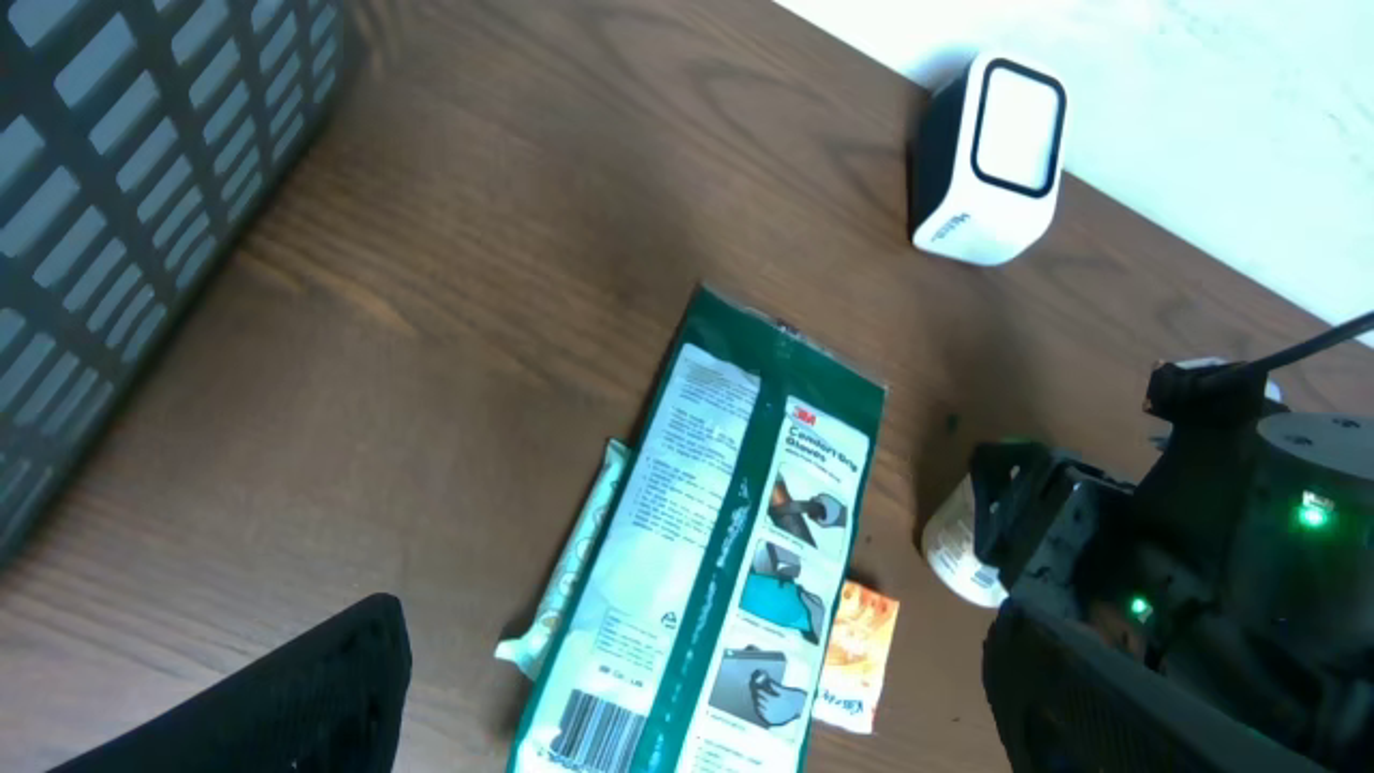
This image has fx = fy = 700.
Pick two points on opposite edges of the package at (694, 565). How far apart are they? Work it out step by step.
Real size: about 12.9 cm
Edge pixels: (605, 529), (830, 620)
Size in the image = sqrt((830 - 605)^2 + (620 - 529)^2) = 243 px
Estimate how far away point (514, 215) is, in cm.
40.9
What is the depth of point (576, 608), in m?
0.328
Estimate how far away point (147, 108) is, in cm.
20.3
